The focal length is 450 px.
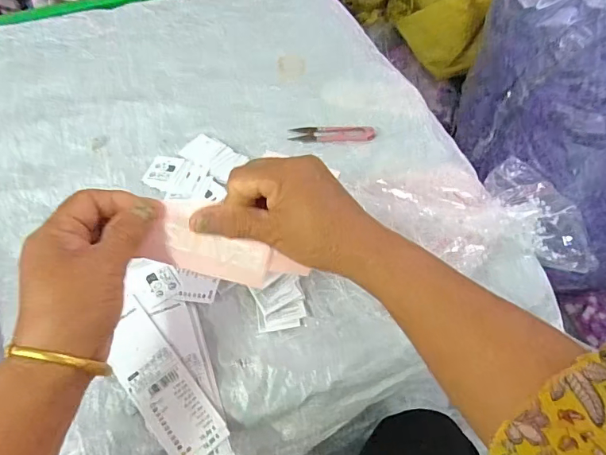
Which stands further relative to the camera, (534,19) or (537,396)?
(534,19)

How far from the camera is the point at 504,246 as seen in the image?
0.445 metres

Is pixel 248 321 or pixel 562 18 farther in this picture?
pixel 562 18

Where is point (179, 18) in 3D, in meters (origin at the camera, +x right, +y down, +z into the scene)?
(-0.187, -0.316, 0.683)

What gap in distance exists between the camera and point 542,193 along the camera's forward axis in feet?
1.561

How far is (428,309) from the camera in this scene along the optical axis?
0.927 ft

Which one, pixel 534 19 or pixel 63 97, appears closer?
pixel 63 97

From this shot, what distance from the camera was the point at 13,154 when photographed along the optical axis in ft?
1.763

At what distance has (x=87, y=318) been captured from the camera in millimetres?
270

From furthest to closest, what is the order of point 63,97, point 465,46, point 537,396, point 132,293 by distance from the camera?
point 465,46 → point 63,97 → point 132,293 → point 537,396

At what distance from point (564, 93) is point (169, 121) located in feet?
2.216

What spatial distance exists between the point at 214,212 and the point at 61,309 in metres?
0.108

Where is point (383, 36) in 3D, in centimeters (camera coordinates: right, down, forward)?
(20.2, -47.8, 113.1)

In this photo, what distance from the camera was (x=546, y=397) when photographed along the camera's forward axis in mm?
255

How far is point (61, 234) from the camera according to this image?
0.281 meters

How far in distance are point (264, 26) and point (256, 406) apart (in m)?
0.544

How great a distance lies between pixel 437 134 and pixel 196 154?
293 mm

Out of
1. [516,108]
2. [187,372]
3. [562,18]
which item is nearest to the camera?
[187,372]

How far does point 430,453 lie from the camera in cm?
48.0

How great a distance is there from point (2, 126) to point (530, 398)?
0.630m

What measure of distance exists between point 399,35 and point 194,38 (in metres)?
0.658

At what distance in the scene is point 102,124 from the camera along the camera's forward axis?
56.6cm

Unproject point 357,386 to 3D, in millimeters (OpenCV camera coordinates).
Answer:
(49, 145, 409)
